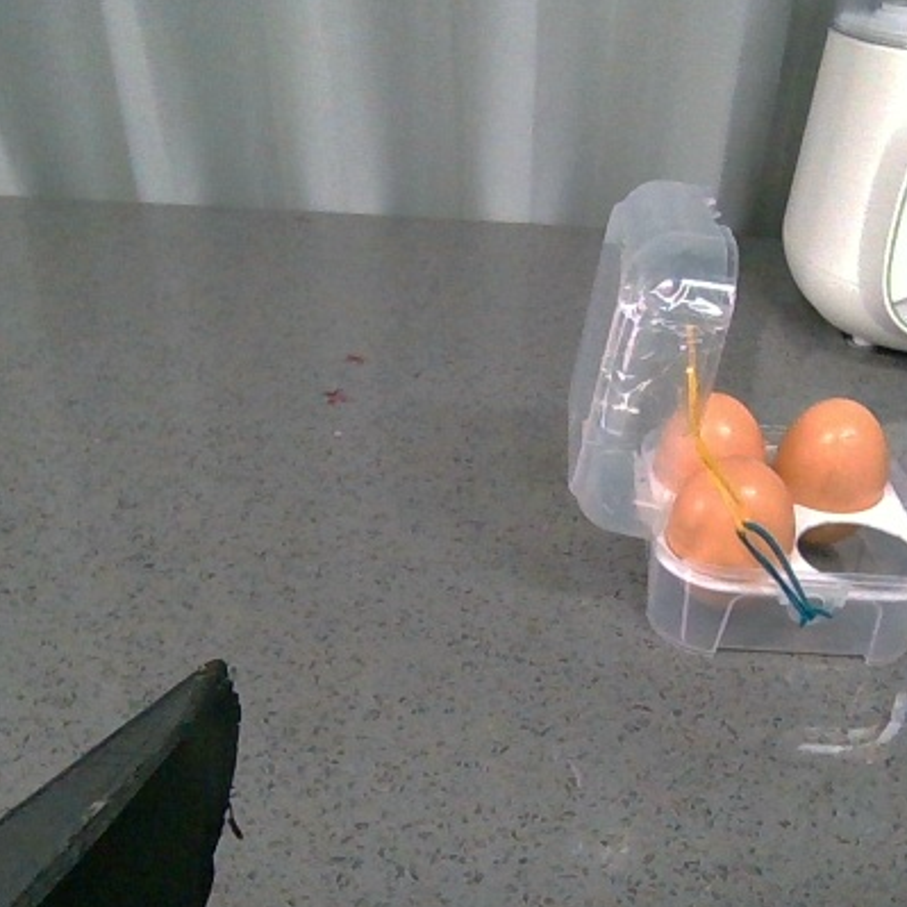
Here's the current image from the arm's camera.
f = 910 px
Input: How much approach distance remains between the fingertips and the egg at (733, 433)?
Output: Roughly 217 mm ahead of the tips.
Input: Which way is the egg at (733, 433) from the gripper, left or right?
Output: I'm going with right.
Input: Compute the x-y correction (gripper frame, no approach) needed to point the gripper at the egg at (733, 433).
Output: It's 66 mm to the right and 71 mm down.
